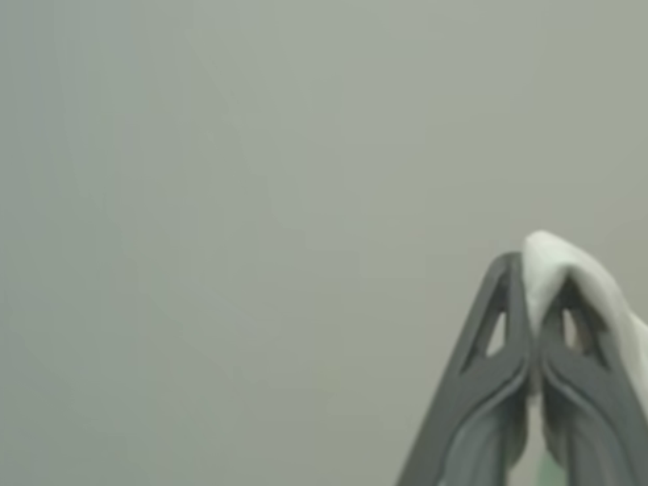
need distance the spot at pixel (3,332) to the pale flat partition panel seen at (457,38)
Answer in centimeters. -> ~43 centimeters
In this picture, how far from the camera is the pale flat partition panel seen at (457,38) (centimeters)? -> Depth: 53 centimeters.
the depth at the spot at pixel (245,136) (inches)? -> Somewhere near 22 inches.
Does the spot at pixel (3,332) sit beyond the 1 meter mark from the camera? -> No
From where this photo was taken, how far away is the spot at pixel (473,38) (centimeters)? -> Approximately 52 centimeters.
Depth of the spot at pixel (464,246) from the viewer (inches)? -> I'd say 21 inches.
